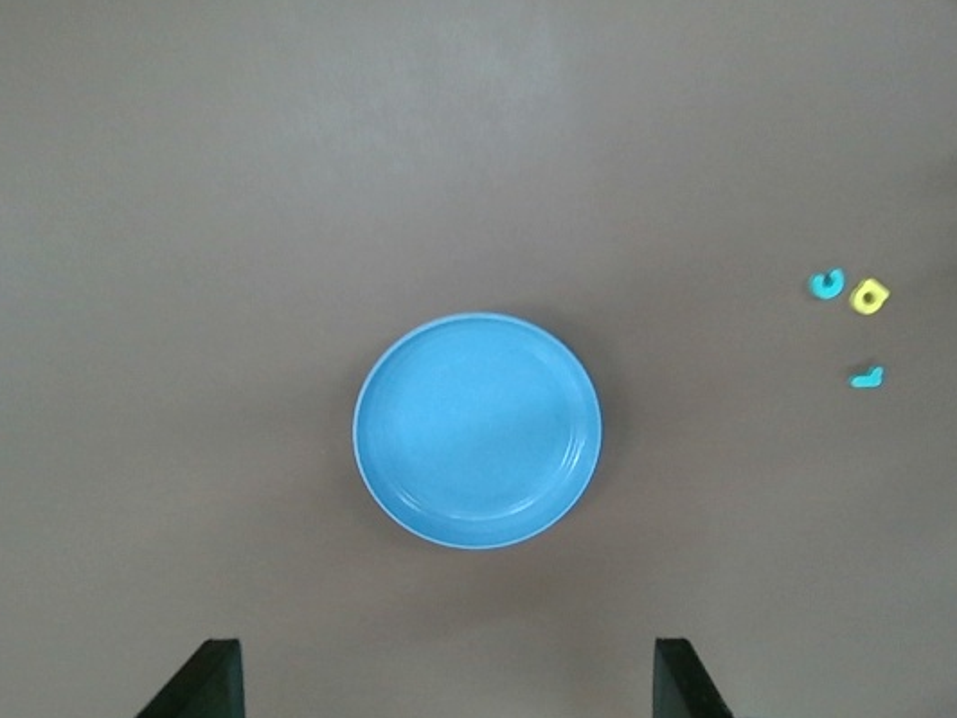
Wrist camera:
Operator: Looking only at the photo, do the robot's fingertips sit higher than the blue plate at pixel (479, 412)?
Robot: No.
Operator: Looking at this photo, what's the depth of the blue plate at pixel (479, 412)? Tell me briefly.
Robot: Somewhere near 57.2cm.
